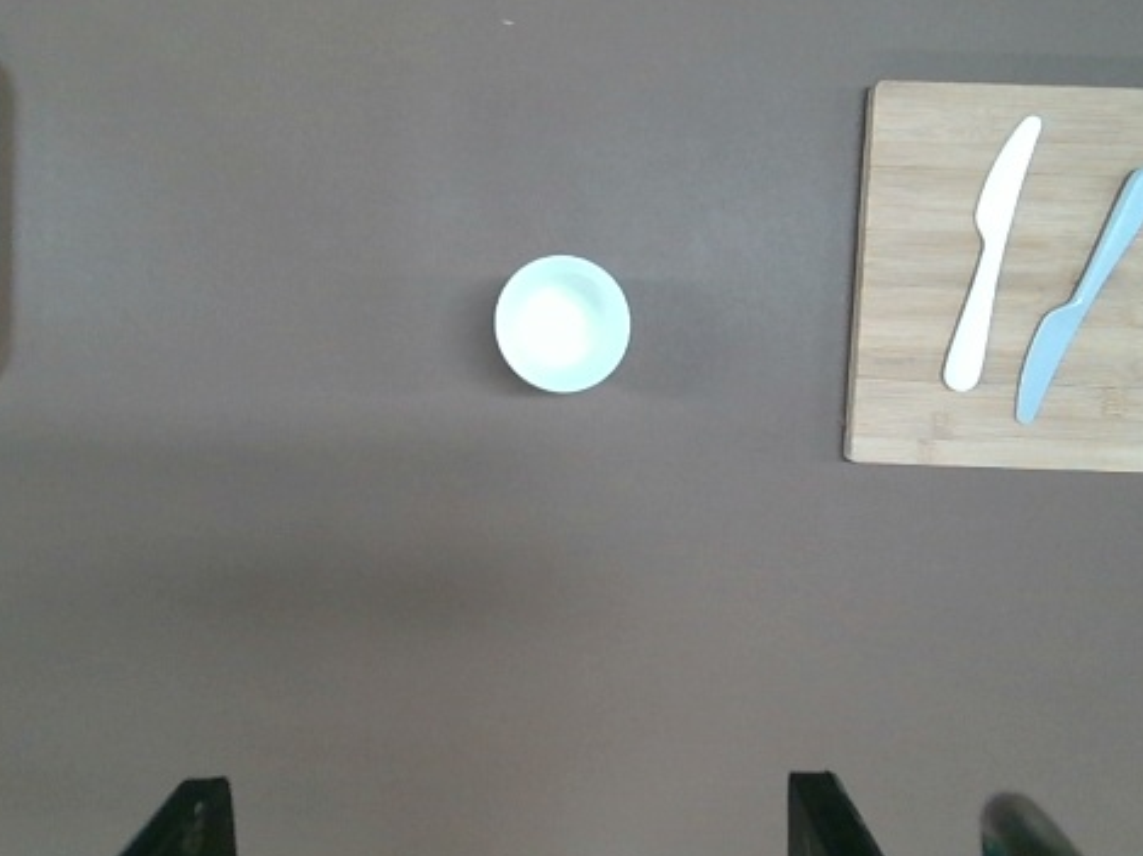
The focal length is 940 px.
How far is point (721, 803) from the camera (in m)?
0.650
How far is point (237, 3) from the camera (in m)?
0.588
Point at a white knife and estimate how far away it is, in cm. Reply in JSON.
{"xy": [1000, 193], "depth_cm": 58.1}
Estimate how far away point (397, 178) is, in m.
0.601
